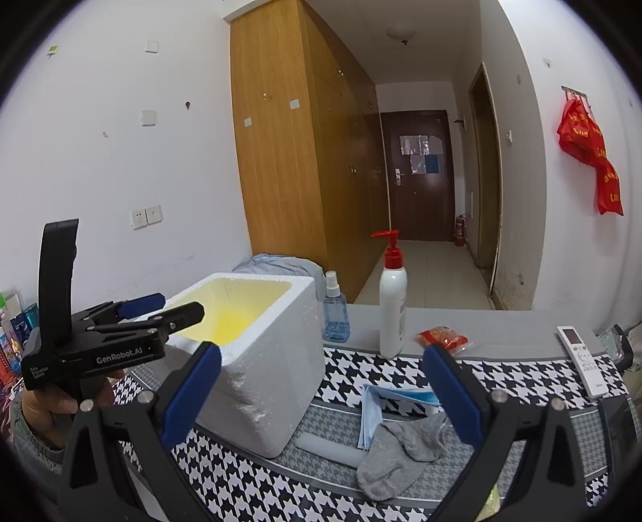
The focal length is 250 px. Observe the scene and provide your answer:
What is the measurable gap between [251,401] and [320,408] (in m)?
0.143

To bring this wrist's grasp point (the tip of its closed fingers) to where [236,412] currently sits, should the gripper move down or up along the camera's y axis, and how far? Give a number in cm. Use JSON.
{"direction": "down", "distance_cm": 8.9}

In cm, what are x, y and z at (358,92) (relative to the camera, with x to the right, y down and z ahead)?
(39.4, -193.1, 209.1)

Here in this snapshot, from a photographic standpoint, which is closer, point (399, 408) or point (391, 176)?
point (399, 408)

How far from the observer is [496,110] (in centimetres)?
118.3

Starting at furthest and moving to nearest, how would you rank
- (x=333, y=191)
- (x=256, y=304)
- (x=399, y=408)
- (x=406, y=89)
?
(x=406, y=89), (x=333, y=191), (x=256, y=304), (x=399, y=408)

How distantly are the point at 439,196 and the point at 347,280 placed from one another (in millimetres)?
2383

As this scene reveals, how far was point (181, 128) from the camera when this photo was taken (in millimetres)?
1041

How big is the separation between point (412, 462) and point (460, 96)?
3.637 m

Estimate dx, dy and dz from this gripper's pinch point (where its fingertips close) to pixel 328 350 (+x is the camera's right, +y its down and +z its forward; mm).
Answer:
(12, 97, 285)

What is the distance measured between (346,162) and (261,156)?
2.279ft

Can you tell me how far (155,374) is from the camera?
0.796ft

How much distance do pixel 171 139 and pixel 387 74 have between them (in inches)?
122.50

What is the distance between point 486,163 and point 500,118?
0.878 metres

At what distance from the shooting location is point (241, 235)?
1.622 metres

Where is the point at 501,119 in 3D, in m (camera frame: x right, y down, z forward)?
(1.307, -1.116, 1.147)

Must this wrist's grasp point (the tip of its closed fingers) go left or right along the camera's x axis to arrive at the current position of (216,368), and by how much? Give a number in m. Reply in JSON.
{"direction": "left", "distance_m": 0.050}

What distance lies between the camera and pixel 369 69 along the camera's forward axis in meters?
2.393

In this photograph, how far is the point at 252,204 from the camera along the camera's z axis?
1.588 m

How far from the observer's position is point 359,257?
87.23 inches

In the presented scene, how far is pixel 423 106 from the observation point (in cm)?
280.3

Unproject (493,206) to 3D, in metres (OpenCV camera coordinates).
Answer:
(1.815, -0.699, 2.064)

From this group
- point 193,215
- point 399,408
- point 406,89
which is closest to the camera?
point 399,408

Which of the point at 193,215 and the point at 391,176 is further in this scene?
the point at 391,176

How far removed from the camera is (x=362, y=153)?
2.185m

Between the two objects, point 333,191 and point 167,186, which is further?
point 333,191

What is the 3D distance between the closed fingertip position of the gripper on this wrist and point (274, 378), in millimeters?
118
